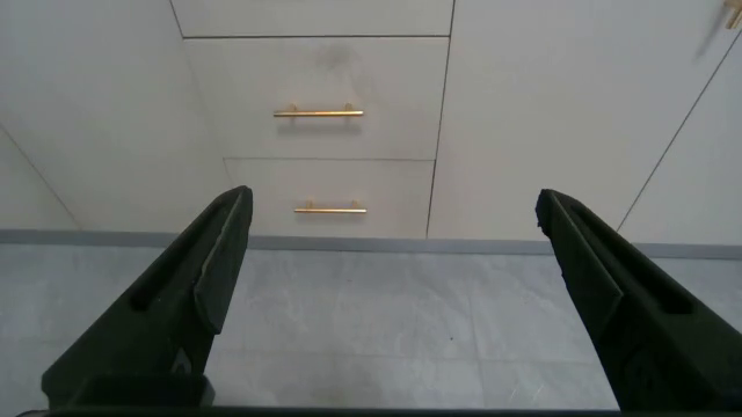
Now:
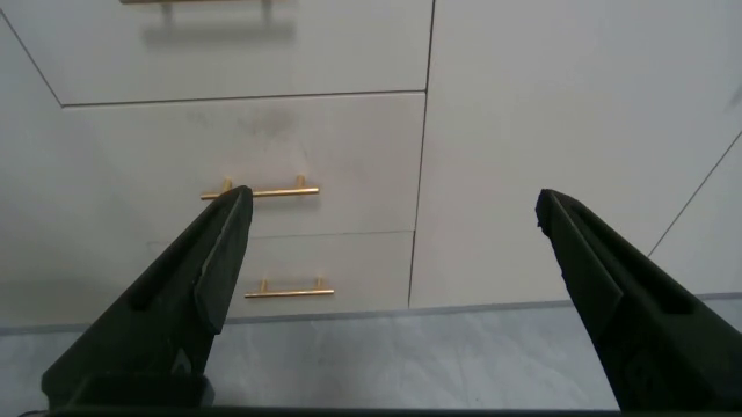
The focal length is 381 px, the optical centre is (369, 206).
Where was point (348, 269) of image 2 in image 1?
[379, 195]
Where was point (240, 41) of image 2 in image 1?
out of view
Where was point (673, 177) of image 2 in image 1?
[654, 126]
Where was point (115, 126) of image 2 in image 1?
[219, 54]
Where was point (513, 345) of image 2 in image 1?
[515, 279]
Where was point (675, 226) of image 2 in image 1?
[661, 176]
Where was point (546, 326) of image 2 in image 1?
[547, 267]
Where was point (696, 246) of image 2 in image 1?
[682, 198]
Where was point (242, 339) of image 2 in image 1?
[286, 259]
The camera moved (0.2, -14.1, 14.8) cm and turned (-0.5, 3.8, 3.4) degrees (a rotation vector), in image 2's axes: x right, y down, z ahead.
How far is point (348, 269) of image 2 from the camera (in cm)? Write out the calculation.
Match in image 1: (379, 195)
Lens distortion: small
Corrected for the turn = (379, 195) rotated by (0.5, -3.8, -3.4) degrees = (353, 192)
Shift in y = 192 − 269 = -77 px
Pixels from centre = 192 − 206 = -14 px
Depth = (focal length × move down − pixels from centre × move ahead) / shift = (381 × (-14.1) − (-14) × 14.8) / (-77) = (-5372.1 − (-207.2)) / (-77) = -5164.9 / (-77) = 67.1 cm
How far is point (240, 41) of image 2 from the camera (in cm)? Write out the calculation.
Match in image 1: out of view, so can't triangulate
Depth by eye ≈ 38.8 cm
